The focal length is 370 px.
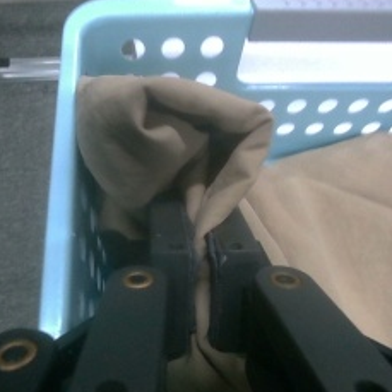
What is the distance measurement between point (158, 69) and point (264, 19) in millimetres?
43

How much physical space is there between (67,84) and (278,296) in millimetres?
69

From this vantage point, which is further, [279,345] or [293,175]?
[293,175]

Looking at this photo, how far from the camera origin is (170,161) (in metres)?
0.10

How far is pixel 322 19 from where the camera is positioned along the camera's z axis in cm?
14.3

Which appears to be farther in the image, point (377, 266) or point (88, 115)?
point (377, 266)

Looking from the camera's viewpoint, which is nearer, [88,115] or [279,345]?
[279,345]

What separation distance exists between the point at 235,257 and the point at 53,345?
0.04m

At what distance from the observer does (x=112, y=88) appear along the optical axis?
0.09m

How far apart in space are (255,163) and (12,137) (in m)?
1.00

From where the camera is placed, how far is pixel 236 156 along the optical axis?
3.62 inches

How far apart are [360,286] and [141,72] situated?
0.12 meters

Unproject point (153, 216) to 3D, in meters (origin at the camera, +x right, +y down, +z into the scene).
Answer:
(-0.011, 0.005, 0.094)

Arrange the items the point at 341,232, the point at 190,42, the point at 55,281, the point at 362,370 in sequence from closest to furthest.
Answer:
1. the point at 362,370
2. the point at 55,281
3. the point at 190,42
4. the point at 341,232

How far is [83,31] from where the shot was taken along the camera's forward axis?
12.3 cm

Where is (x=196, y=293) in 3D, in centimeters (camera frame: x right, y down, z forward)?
(0.0, 2.2, 8.5)

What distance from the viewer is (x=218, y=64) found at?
15.1 centimetres

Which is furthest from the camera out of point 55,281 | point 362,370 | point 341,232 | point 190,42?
point 341,232

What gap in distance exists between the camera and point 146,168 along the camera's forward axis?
96 millimetres

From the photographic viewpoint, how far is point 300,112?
7.07 inches

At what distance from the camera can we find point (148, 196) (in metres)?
0.10

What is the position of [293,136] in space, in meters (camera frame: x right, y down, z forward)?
(0.048, -0.030, 0.192)

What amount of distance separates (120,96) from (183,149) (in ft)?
0.07
